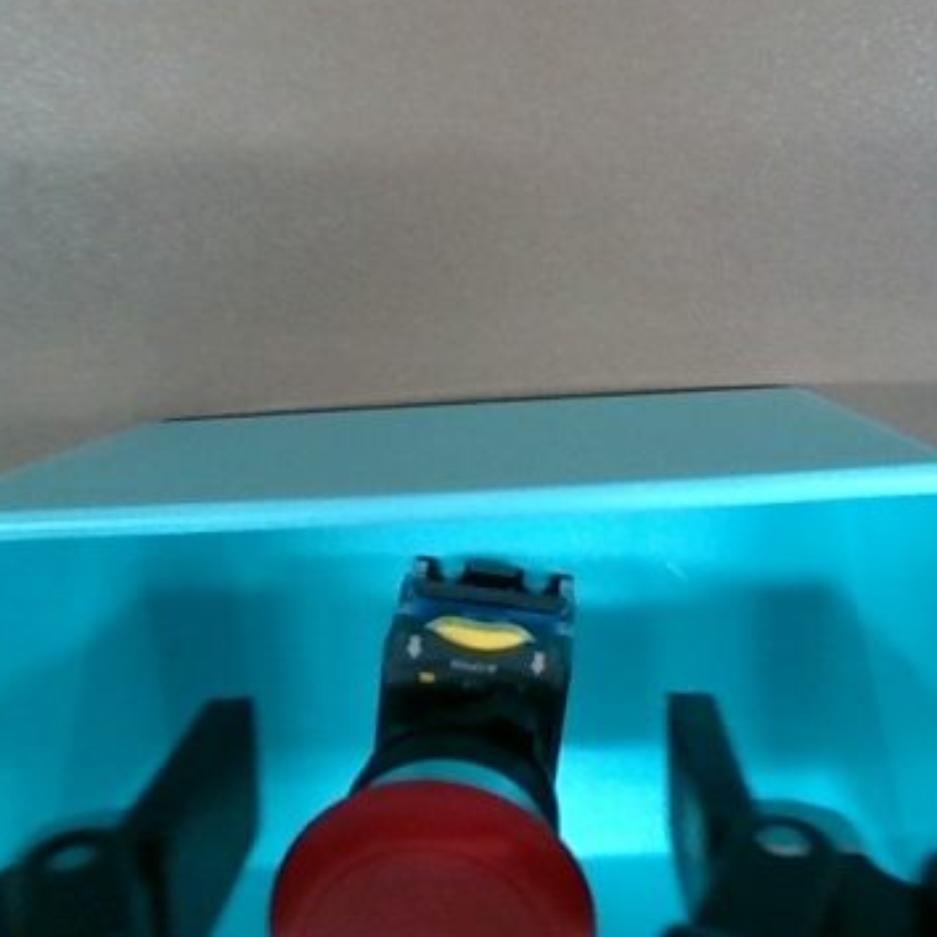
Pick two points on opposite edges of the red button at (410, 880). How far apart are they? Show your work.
True size ≈ 3.4 cm
Edge pixels: (279, 880), (583, 880)
Size in pixels = 583 − 279 = 304 px
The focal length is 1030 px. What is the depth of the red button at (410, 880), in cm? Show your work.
Distance = focal length × true size / size in pixels = 1030 × 3.4 / 304 = 11.5 cm
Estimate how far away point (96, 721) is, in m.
0.17
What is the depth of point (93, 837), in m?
0.11
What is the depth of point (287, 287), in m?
0.18
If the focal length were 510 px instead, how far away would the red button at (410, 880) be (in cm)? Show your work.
Distance = focal length × true size / size in pixels = 510 × 3.4 / 304 = 5.7 cm
